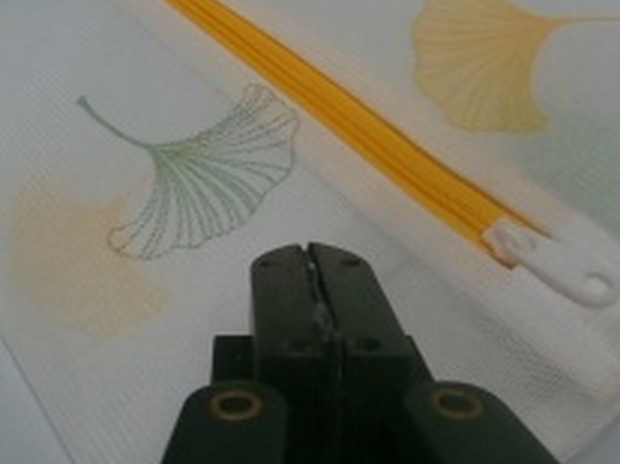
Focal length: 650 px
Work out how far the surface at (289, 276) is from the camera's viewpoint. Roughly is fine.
9 cm
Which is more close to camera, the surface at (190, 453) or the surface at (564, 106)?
The surface at (190, 453)
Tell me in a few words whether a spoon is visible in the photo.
No, no spoon.
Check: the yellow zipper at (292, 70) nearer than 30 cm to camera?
Yes
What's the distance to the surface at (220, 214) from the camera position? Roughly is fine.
15 cm
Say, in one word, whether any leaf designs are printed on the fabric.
Yes
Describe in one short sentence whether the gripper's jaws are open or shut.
The gripper's jaws are shut.
